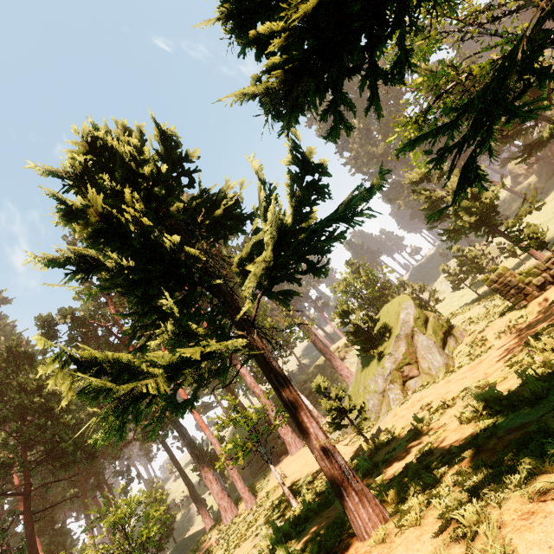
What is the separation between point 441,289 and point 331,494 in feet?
188

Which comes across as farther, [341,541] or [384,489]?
[384,489]

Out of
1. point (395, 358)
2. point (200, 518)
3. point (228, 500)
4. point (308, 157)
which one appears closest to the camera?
point (308, 157)

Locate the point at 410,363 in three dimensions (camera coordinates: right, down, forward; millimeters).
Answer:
(7578, 4880, 15695)

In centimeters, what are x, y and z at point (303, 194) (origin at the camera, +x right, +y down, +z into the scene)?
(42, -133, 445)

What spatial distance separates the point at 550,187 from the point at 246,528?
69566 mm

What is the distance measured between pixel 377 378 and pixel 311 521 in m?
10.5

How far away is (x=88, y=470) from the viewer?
1484 inches

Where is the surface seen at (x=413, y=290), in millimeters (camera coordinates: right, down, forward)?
(19380, 1907, 39375)

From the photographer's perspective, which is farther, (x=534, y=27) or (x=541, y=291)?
(x=541, y=291)

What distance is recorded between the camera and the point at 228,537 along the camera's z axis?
16.7 metres

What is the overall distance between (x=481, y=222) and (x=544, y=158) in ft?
141

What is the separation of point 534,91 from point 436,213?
35.0 m

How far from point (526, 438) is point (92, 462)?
28384mm

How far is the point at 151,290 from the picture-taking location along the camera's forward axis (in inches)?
281

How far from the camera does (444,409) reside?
27.8 feet

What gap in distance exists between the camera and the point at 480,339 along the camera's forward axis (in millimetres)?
14797

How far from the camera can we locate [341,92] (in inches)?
122

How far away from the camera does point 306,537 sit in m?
6.34

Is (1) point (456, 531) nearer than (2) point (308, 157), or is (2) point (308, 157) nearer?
(1) point (456, 531)

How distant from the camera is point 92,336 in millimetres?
32062

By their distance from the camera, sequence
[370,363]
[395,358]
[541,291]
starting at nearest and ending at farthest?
[541,291] → [395,358] → [370,363]

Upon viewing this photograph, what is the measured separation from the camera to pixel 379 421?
14961 mm
